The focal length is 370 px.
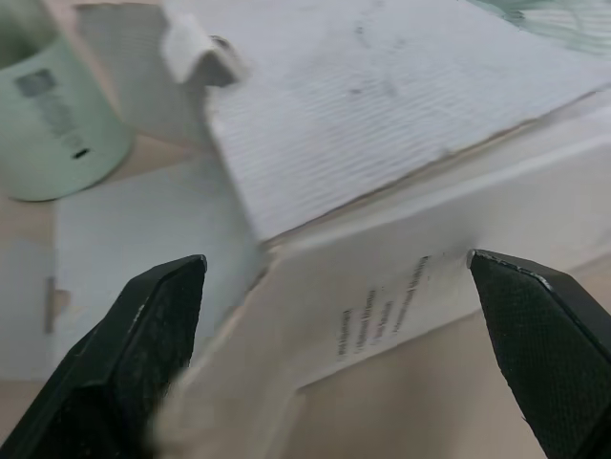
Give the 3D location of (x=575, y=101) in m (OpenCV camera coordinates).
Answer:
(0.061, -0.031, 0.084)

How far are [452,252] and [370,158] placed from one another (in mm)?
36

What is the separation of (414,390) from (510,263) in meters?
0.060

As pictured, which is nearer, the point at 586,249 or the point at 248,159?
the point at 248,159

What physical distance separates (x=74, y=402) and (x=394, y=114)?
84 mm

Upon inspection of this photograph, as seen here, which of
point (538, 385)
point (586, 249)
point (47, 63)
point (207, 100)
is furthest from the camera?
point (47, 63)

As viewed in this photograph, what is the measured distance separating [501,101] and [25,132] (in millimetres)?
196

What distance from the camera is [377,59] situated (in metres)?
0.102

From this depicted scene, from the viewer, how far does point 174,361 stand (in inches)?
2.96

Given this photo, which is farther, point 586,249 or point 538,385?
point 586,249

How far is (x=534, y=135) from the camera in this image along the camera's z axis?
0.271ft

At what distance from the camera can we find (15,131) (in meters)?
0.169

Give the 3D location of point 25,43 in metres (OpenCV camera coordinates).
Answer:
(-0.121, -0.083, 0.158)

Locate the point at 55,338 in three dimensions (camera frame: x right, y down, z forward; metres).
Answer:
(-0.106, 0.043, 0.156)

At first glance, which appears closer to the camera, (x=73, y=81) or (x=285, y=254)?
(x=285, y=254)

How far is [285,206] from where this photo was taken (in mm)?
76

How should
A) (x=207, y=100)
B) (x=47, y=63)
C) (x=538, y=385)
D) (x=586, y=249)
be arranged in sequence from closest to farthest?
(x=538, y=385), (x=207, y=100), (x=586, y=249), (x=47, y=63)

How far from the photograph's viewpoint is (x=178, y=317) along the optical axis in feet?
0.255

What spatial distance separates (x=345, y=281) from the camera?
87mm

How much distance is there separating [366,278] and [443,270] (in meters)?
0.026

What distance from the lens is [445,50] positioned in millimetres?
101

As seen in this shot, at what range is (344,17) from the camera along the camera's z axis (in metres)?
0.115

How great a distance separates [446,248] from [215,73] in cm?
7.6
